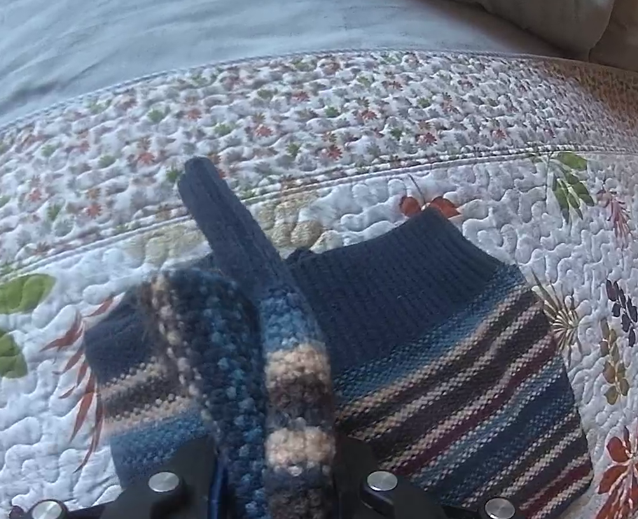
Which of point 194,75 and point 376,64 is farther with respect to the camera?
point 376,64

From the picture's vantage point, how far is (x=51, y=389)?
208mm

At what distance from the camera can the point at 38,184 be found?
0.26 meters

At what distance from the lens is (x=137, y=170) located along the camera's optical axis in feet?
0.92

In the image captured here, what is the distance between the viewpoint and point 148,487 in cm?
6.5

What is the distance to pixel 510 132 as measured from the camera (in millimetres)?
390

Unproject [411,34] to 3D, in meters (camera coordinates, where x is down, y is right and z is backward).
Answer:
(-0.276, 0.120, -0.413)

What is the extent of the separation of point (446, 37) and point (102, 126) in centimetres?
41.2

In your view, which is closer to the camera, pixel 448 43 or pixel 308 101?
pixel 308 101

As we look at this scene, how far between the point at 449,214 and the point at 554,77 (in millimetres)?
365

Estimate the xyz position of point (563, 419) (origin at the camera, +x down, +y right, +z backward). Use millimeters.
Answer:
(122, 209, -258)

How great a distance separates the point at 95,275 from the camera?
0.24 meters

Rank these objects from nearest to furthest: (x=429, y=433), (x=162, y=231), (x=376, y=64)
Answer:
(x=429, y=433)
(x=162, y=231)
(x=376, y=64)

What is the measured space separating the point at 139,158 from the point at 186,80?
95 mm

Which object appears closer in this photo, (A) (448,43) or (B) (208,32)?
(B) (208,32)

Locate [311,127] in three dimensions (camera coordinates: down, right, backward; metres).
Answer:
(-0.116, -0.005, -0.330)

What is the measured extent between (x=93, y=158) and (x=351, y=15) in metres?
0.33

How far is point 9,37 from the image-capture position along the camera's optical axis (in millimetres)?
302

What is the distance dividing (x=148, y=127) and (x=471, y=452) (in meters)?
0.35

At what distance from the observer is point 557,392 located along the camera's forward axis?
0.26m

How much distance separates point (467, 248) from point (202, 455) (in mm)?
271

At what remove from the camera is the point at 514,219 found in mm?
352

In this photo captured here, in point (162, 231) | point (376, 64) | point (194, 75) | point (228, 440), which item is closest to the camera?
point (228, 440)
